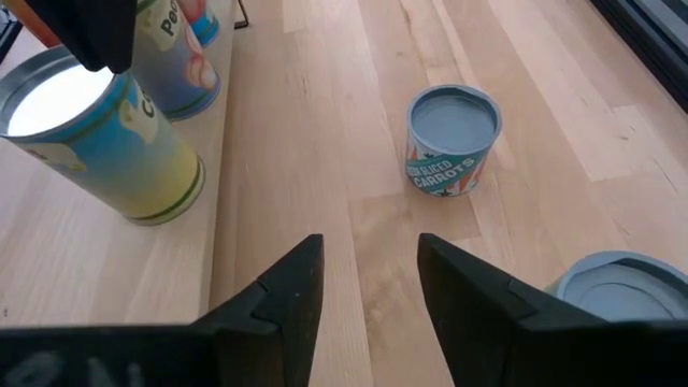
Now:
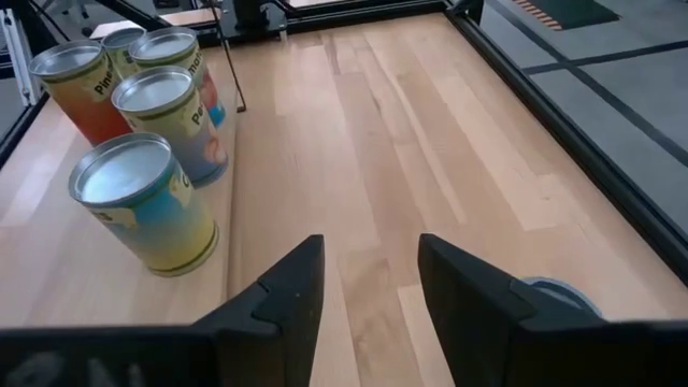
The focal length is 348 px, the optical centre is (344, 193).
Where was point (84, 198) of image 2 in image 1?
[7, 131]
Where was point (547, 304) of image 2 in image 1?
on the gripper
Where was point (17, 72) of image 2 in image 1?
out of view
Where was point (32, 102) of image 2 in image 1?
[13, 19]
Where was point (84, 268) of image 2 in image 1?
[55, 212]
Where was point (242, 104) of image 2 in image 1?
[243, 18]
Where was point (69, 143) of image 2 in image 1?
hidden
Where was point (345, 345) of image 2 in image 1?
[355, 312]
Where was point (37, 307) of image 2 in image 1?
[3, 256]
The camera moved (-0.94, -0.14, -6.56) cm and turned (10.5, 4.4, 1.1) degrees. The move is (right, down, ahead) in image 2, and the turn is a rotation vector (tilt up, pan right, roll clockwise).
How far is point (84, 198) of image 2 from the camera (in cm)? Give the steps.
Same point in image 1: (7, 131)
Lens distortion: small
With the camera's turn undone = (7, 131) rotated by (-10.5, -4.4, -1.1) degrees = (-44, 200)
Parallax in x = -44 - 84 = -128 px
Pixels from centre = -44 - 344 = -388 px
Depth = (focal length × move right - pixels from centre × move ahead) / parallax = (348 × (-0.94) - (-388) × (-6.56)) / (-128) = (-327.12 - 2545.28) / (-128) = -2872.4 / (-128) = 22.4 cm
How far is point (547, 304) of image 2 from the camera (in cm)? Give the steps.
Same point in image 1: it moves with the camera, so can't triangulate
Depth by eye ≈ 6.2 cm
